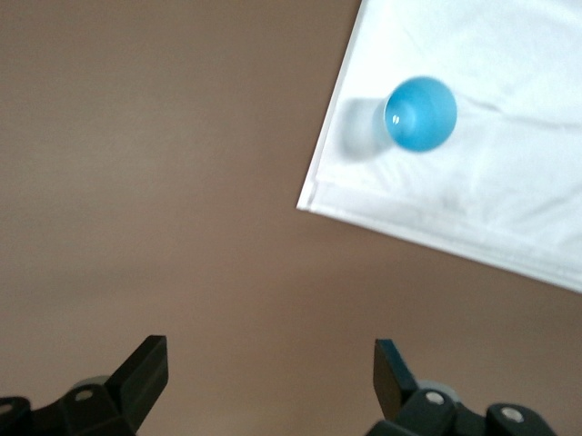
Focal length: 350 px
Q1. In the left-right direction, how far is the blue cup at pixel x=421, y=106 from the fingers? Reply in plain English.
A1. That's 15.5 centimetres to the right.

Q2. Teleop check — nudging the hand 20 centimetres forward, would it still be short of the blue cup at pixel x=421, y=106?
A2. Yes.

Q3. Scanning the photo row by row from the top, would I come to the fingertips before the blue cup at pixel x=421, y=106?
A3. No.

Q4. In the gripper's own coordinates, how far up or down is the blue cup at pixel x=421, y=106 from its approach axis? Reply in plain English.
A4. Nudge it 17.2 centimetres up.

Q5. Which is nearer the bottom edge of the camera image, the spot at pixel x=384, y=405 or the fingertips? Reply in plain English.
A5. The spot at pixel x=384, y=405 is nearer the bottom of the camera image than the fingertips.

